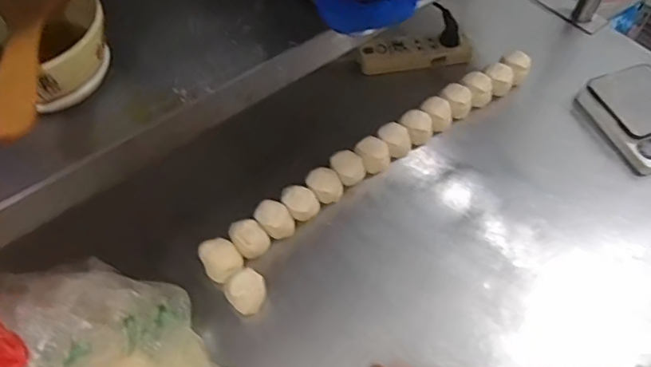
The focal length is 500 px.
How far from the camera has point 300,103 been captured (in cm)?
78.8

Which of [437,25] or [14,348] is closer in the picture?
[14,348]

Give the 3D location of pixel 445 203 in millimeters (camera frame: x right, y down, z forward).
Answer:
(170, 28, 703)

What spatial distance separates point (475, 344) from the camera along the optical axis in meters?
0.60

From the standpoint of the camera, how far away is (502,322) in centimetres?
61.5

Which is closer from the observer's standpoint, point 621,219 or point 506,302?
point 506,302

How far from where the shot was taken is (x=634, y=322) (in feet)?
2.00

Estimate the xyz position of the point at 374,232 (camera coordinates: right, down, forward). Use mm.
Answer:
(67, 67, 678)

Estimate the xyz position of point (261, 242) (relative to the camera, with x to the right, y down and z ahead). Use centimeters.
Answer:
(-8.1, 7.4, 62.7)

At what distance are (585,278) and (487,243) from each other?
5.09 inches

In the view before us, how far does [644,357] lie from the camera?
1.931ft

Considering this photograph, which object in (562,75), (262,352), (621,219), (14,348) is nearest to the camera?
(14,348)

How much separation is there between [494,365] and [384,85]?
460 millimetres

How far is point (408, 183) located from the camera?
2.360 ft

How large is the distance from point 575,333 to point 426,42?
19.32 inches

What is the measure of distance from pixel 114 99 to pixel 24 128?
11.0 centimetres

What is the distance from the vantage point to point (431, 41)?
2.707 feet

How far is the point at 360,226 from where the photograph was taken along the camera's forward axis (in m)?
0.68

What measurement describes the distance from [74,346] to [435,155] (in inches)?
20.52

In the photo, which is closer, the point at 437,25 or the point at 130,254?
the point at 130,254

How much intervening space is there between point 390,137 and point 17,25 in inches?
18.51

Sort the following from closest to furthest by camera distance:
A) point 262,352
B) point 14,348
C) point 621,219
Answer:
point 14,348 → point 262,352 → point 621,219

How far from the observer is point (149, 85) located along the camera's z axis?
0.41 m
